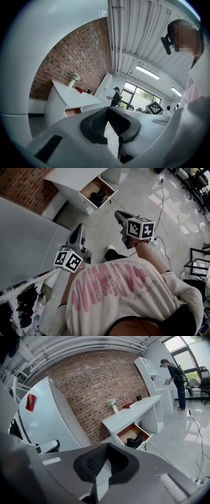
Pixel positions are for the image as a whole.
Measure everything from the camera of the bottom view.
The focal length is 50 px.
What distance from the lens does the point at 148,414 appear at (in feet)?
3.034

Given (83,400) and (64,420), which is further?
(83,400)

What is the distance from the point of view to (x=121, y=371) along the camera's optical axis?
3.559 ft

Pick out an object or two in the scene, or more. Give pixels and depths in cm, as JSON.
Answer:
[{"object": "wooden drawer", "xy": [127, 433], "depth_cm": 72.7}]

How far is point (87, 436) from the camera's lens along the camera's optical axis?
3.146ft

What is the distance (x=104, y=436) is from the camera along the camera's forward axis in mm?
1189

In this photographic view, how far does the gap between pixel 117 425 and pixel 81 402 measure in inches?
31.43

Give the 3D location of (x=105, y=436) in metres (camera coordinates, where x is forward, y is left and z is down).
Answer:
(1.191, -0.002, 0.374)

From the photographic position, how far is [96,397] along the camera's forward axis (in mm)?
1038

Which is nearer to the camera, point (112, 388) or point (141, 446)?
point (141, 446)

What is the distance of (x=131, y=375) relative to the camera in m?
1.171

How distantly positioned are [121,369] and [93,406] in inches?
49.72

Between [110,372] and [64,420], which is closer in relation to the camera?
[64,420]

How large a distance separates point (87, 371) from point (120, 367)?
91.0 cm

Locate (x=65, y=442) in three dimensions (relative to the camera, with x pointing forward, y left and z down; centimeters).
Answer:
(41.0, 35.1, 19.9)

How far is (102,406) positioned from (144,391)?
1.495 metres

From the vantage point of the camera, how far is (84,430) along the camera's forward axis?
1064 mm

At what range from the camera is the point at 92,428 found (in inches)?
43.25
